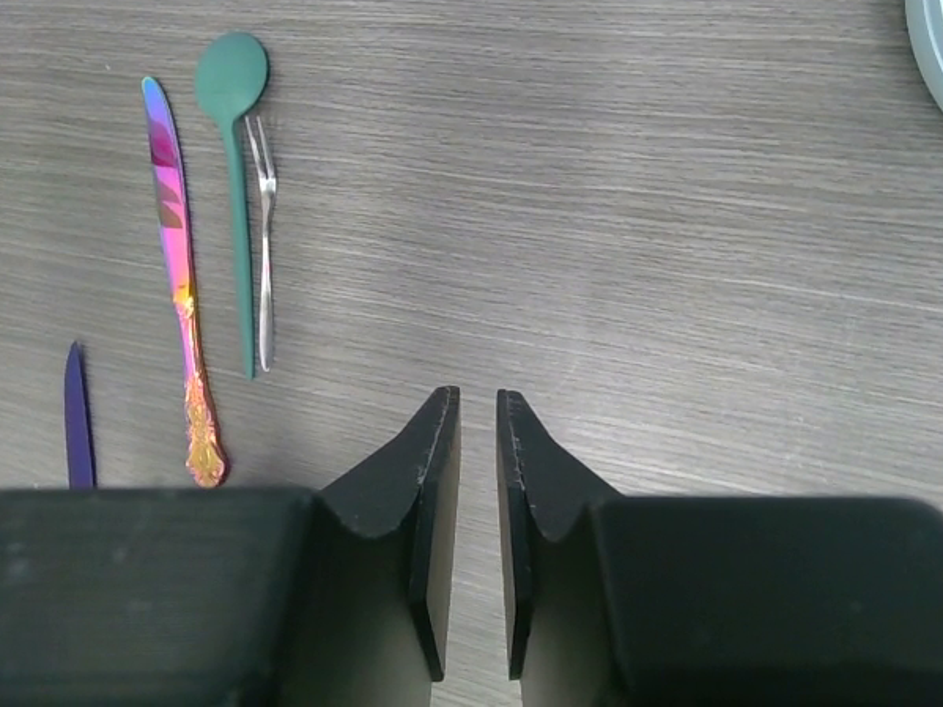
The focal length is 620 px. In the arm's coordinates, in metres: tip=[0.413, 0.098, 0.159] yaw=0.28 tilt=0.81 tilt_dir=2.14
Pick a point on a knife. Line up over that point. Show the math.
Knife: pixel (207, 462)
Spot straight below the gripper: (568, 338)
Error right in the image ≈ -0.203 m
Error up in the image ≈ -0.078 m
Image right, in the arm's axes = (cos(yaw), sin(yaw)) = (cos(0.28), sin(0.28)) = (0.961, 0.276)
Image up, in the arm's axes = (-sin(yaw), cos(yaw)) = (-0.276, 0.961)
Move = error right × image right + error up × image up = -0.203 × (0.961, 0.276) + (-0.078) × (-0.276, 0.961) = (-0.174, -0.131) m
Target = tip + move = (0.413, 0.098) + (-0.174, -0.131) = (0.239, -0.033) m
Distance to move = √((-0.174)² + (-0.131)²) = 0.218 m
Lined up before moving (within 0.02 m)? 0.218 ≥ 0.02, so no
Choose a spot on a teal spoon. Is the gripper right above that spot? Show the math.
Teal spoon: pixel (230, 77)
Spot straight below the gripper: (568, 338)
Error right in the image ≈ -0.170 m
Error up in the image ≈ 0.126 m
Image right, in the arm's axes = (cos(yaw), sin(yaw)) = (cos(0.28), sin(0.28)) = (0.961, 0.276)
Image up, in the arm's axes = (-sin(yaw), cos(yaw)) = (-0.276, 0.961)
Move = error right × image right + error up × image up = -0.170 × (0.961, 0.276) + 0.126 × (-0.276, 0.961) = (-0.198, 0.074) m
Target = tip + move = (0.413, 0.098) + (-0.198, 0.074) = (0.215, 0.172) m
Distance to move = √((-0.198)² + 0.074²) = 0.211 m
Lined up (within 0.02 m)? 0.211 ≥ 0.02, so no
